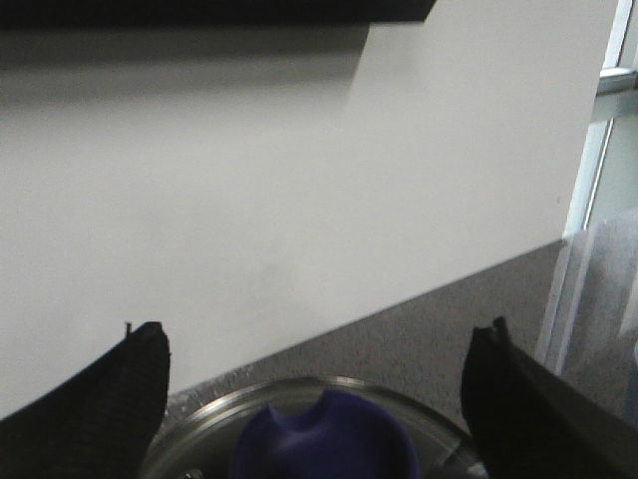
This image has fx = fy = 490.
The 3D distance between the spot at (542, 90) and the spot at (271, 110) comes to 36.3 centimeters.
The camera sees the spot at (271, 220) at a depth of 45.2 centimeters.
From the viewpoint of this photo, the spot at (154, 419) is 9.3 centimeters away.
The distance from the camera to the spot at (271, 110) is 41.3 centimeters.
